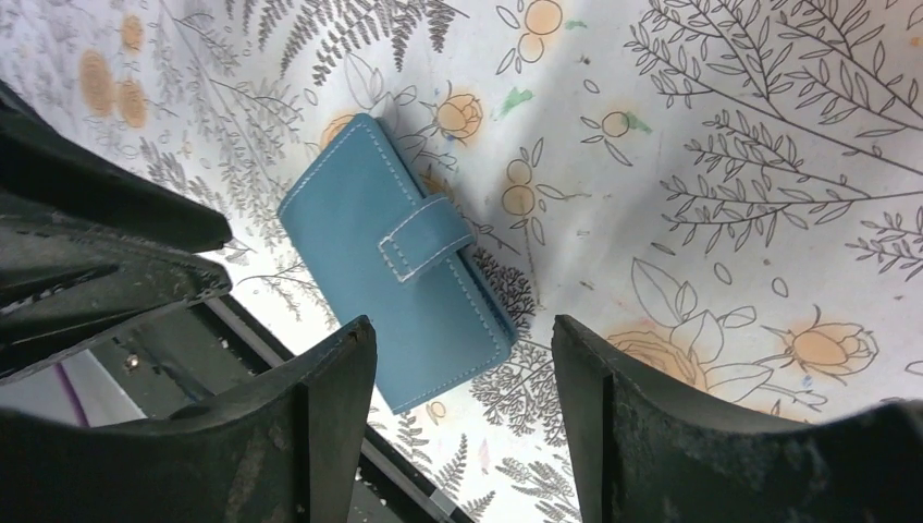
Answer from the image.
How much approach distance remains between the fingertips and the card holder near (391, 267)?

Estimated 3.6 centimeters.

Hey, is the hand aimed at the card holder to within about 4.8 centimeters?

yes

